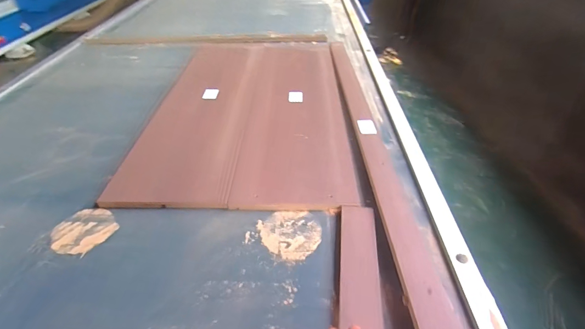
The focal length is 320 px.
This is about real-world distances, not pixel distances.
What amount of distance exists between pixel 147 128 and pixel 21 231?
36.7 centimetres

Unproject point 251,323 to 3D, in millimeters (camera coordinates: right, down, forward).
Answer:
(-65, 250, 508)

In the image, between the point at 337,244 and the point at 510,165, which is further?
the point at 510,165

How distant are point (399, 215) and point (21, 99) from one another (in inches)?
47.96

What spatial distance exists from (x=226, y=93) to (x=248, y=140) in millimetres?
288

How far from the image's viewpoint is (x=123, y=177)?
0.75 meters

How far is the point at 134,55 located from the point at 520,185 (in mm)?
2191

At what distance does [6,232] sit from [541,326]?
1.92 m

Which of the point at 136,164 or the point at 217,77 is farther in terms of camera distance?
the point at 217,77

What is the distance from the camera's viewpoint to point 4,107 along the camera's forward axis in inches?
40.48

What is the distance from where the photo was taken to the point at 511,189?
1.98 metres

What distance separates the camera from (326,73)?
3.733ft

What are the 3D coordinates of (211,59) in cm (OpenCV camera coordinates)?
(-32.2, -41.6, 127.7)

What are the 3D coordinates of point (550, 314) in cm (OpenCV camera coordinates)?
(111.9, 65.2, 140.1)

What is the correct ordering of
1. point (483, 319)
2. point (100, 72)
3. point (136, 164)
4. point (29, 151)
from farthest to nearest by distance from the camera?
1. point (100, 72)
2. point (29, 151)
3. point (136, 164)
4. point (483, 319)

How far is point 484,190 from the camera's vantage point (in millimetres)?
1927

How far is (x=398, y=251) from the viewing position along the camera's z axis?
559 millimetres

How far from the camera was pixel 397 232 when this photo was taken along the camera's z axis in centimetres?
58.8

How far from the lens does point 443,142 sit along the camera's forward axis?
7.526 feet

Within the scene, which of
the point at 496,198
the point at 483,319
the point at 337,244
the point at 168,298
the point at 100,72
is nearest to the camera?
the point at 483,319

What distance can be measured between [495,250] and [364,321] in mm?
1597

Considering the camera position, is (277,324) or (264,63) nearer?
(277,324)

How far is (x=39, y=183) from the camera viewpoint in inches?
30.61
